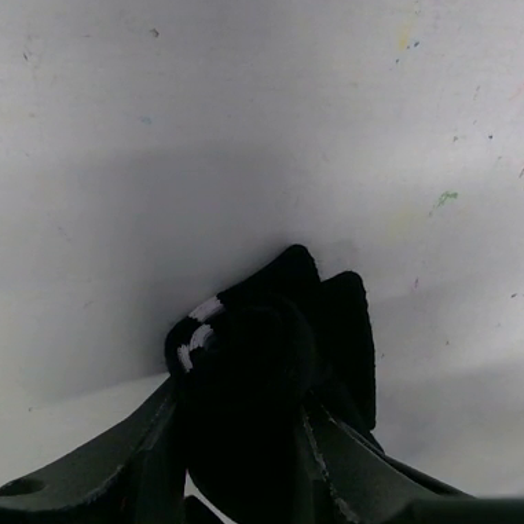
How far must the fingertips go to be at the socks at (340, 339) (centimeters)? Approximately 3.4 centimetres.
